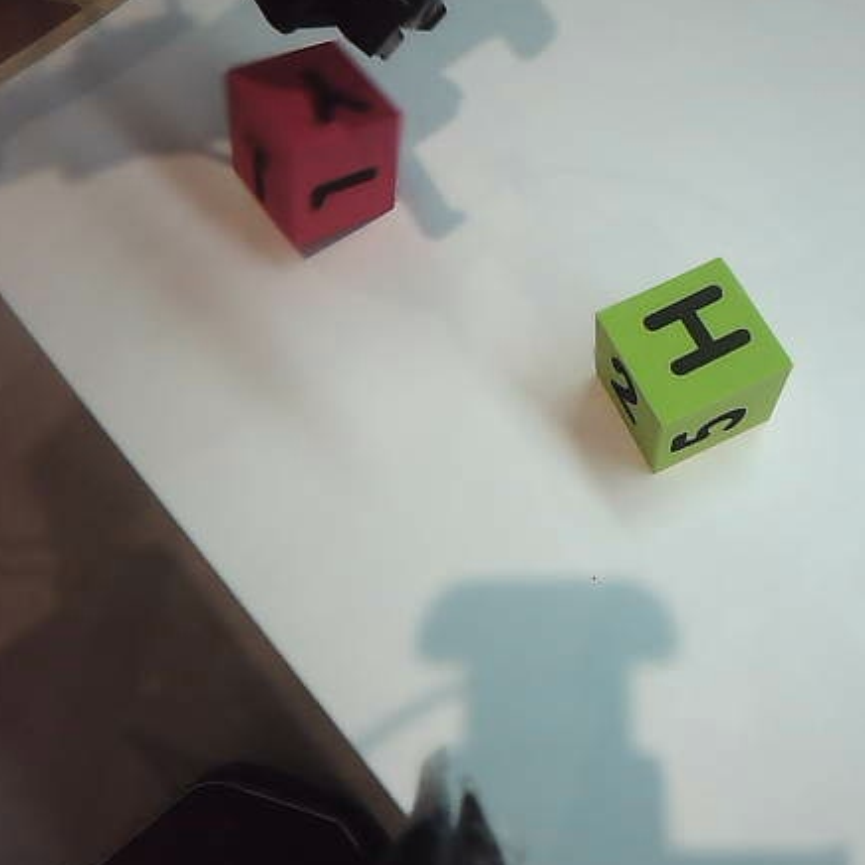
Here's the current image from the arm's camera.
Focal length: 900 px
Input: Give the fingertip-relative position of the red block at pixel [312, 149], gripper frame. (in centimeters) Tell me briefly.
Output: It needs 8.4 cm to the left, 0.2 cm up and 29.7 cm forward.
